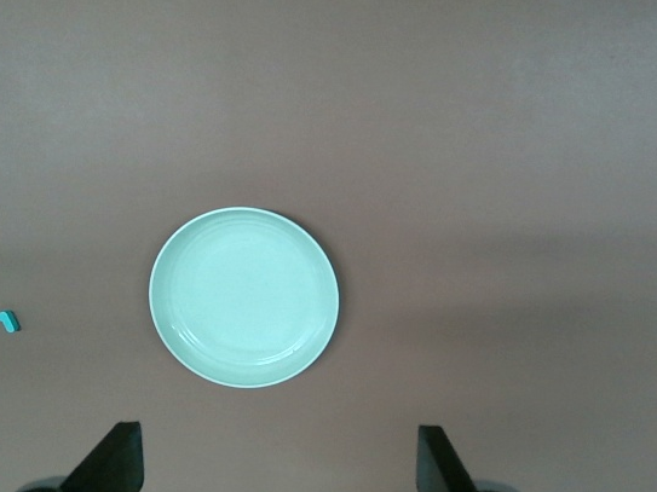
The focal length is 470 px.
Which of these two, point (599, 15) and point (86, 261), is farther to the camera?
point (86, 261)

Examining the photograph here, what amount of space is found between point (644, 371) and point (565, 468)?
14.5 cm

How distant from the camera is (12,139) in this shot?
0.477 meters

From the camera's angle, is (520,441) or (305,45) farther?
(520,441)

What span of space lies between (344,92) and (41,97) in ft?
1.003

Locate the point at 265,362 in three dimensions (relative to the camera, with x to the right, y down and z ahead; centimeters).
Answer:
(-7.0, 13.0, 51.5)

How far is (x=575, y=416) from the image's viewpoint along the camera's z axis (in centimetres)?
53.6

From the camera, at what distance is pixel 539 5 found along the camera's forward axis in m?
0.453

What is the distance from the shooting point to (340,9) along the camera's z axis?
1.487 feet

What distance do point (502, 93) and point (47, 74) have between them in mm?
452

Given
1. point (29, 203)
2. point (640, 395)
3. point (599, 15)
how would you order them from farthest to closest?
point (640, 395) > point (29, 203) > point (599, 15)

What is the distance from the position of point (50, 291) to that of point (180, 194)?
0.190 meters

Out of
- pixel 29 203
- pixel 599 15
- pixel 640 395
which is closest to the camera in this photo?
pixel 599 15

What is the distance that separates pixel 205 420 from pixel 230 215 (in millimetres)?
249

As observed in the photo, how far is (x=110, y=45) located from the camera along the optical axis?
45.9 cm

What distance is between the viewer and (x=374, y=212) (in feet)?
1.612

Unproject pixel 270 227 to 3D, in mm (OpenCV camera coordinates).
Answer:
(-60, -19, 486)

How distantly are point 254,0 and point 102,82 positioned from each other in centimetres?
17.2

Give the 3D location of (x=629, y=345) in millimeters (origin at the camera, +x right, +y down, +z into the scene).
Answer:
(333, 110, 519)

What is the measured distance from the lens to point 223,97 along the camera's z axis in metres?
0.469

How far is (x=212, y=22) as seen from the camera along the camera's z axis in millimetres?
455

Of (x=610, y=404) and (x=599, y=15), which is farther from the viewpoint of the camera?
(x=610, y=404)

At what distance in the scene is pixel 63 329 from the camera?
1.699ft
